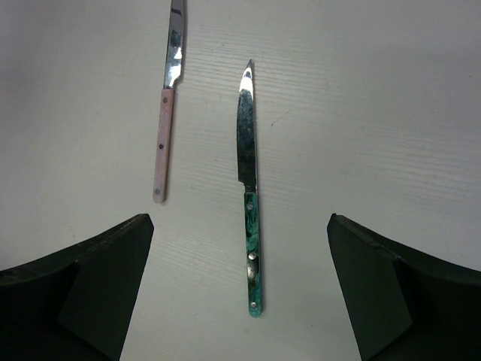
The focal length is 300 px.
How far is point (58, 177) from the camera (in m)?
0.351
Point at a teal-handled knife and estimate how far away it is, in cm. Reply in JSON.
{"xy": [249, 218], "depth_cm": 26.8}
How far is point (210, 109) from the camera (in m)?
0.284
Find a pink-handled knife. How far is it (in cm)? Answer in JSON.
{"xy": [166, 128], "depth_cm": 29.5}
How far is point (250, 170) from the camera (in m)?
0.269
